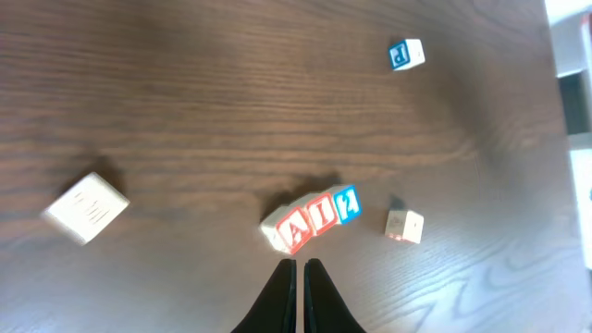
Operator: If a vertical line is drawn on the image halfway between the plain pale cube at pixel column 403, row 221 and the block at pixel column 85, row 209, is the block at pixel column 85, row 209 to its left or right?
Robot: Left
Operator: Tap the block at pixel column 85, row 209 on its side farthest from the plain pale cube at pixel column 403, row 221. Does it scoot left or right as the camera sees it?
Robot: Right
